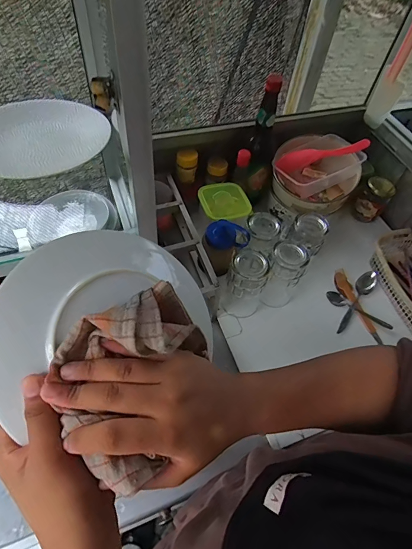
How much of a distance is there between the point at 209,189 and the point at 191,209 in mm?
77

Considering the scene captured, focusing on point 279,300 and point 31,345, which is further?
point 279,300

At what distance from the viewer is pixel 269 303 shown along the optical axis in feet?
2.24

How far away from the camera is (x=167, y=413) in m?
0.24

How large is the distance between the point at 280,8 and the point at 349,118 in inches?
11.28

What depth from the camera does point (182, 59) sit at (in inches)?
26.21

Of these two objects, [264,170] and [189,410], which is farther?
[264,170]

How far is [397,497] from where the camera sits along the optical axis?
204 millimetres

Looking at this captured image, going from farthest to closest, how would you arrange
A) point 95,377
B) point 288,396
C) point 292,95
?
point 292,95 > point 288,396 > point 95,377

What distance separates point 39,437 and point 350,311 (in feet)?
1.98

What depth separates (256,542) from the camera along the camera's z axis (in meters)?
0.22

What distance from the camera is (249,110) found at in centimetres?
83.0

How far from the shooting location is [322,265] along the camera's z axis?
2.446 feet

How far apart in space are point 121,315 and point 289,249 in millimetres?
460

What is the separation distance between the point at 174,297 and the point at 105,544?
0.19 meters

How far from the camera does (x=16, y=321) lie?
256 millimetres

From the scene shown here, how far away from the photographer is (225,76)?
69.8 cm

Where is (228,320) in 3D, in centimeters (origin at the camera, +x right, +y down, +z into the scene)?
(4.3, 8.8, 65.3)

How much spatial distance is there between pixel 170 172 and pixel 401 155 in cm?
51.3

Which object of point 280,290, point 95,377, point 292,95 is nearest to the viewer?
point 95,377

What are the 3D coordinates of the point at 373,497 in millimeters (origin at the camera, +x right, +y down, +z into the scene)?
(104, 137, 210)

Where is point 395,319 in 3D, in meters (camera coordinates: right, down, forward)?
(0.382, 0.090, 0.682)
